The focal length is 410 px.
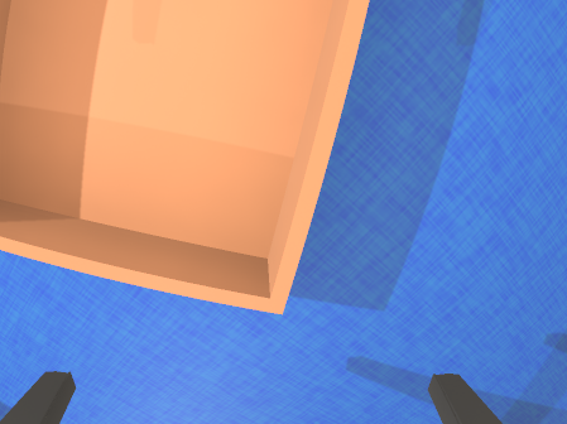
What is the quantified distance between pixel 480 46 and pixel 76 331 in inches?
9.12

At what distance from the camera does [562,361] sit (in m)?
0.220

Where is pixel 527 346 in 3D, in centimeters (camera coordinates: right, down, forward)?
(15.0, 8.1, 20.9)

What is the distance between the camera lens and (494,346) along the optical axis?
20.6 centimetres

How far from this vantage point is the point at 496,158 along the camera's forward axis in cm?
16.5

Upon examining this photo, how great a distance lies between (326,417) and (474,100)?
184 mm

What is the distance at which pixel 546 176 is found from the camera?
0.556 ft

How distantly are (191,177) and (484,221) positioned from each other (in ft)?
0.437

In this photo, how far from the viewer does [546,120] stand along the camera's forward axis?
6.28 inches

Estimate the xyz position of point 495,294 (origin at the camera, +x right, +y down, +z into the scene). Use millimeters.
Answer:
(112, 43, 192)

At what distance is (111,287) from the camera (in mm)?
174

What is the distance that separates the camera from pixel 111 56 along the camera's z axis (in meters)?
0.136

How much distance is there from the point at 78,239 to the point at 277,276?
0.255 feet

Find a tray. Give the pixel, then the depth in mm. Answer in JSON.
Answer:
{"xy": [153, 87], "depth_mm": 142}

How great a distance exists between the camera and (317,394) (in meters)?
0.207
